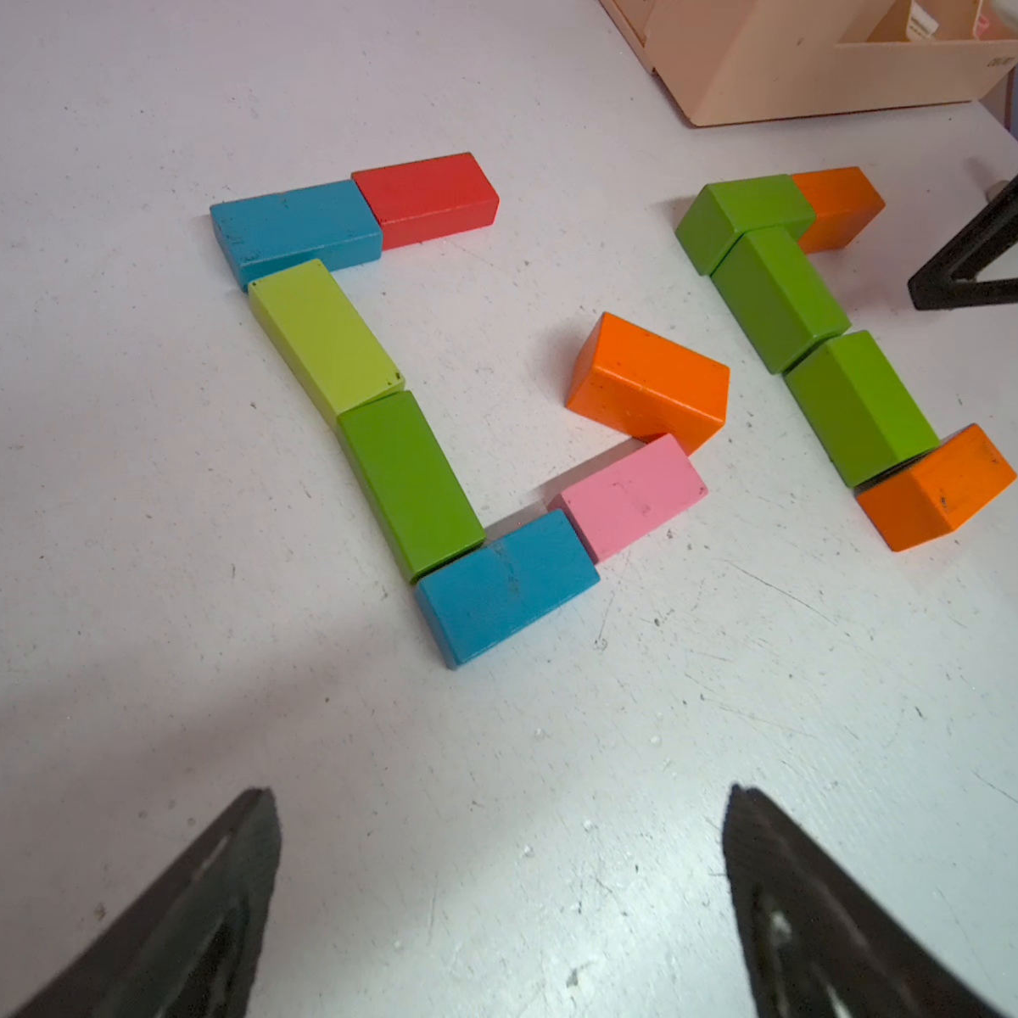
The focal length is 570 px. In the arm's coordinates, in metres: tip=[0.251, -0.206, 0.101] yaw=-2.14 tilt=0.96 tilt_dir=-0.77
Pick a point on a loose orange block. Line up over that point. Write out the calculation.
Loose orange block: at (649, 383)
Where the gripper would land: (415, 813)
Error right in the picture ≈ 0.079 m
Error up in the picture ≈ 0.141 m
Picture right, in the arm's axes = (cos(yaw), sin(yaw)) = (cos(-2.14), sin(-2.14)) = (-0.539, -0.842)
Picture up, in the arm's axes = (-sin(yaw), cos(yaw)) = (0.842, -0.539)
Move = error right · picture right + error up · picture up = 0.079 · (-0.539, -0.842) + 0.141 · (0.842, -0.539) = (0.076, -0.143) m
Goal = tip + move = (0.251, -0.206) + (0.076, -0.143) = (0.327, -0.349) m
Length of the move = √(0.076² + (-0.143)²) = 0.162 m
Lined up before the move (within 0.02 m)? 0.162 ≥ 0.02, so no
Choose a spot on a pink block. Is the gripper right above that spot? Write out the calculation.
Pink block: at (630, 494)
Where the gripper would land: (415, 813)
Error right in the picture ≈ 0.075 m
Error up in the picture ≈ 0.102 m
Picture right, in the arm's axes = (cos(yaw), sin(yaw)) = (cos(-2.14), sin(-2.14)) = (-0.539, -0.842)
Picture up, in the arm's axes = (-sin(yaw), cos(yaw)) = (0.842, -0.539)
Move = error right · picture right + error up · picture up = 0.075 · (-0.539, -0.842) + 0.102 · (0.842, -0.539) = (0.045, -0.118) m
Goal = tip + move = (0.251, -0.206) + (0.045, -0.118) = (0.296, -0.324) m
Length of the move = √(0.045² + (-0.118)²) = 0.126 m
Lined up (within 0.02 m)? 0.126 ≥ 0.02, so no
